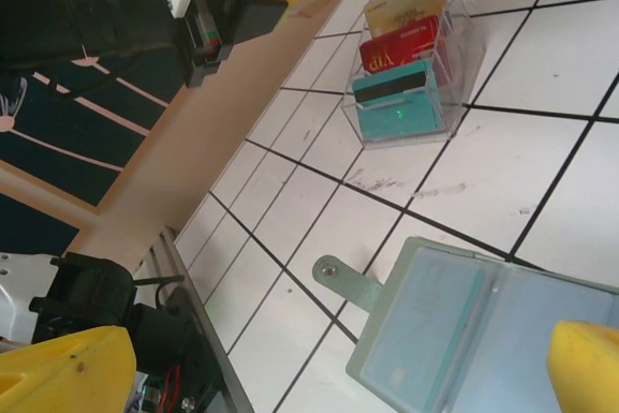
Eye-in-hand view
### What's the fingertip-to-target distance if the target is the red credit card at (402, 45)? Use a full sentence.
The gap from the gripper tips to the red credit card at (402, 45) is around 0.320 m.

